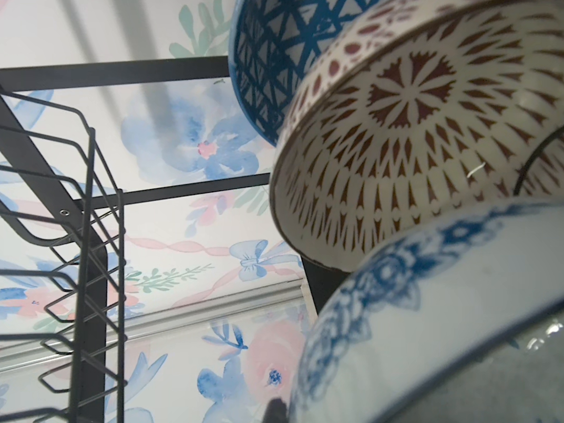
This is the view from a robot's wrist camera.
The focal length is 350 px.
depth reading for the spot at pixel (365, 200):
15.8 cm
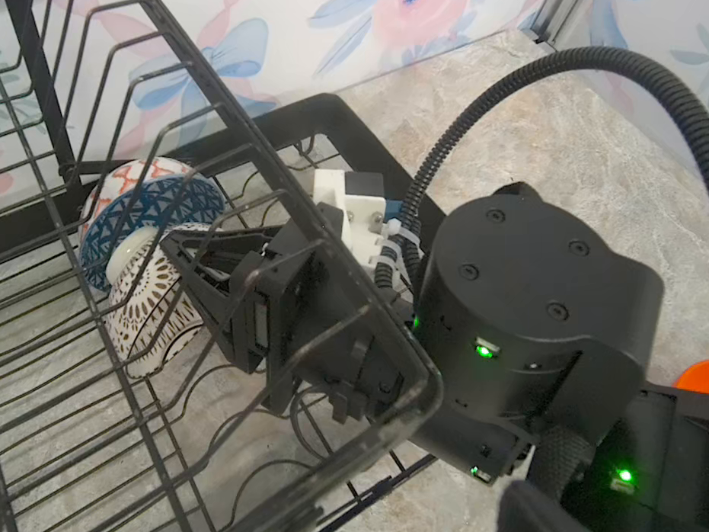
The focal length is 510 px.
depth reading for the spot at pixel (646, 475):
20.6 cm
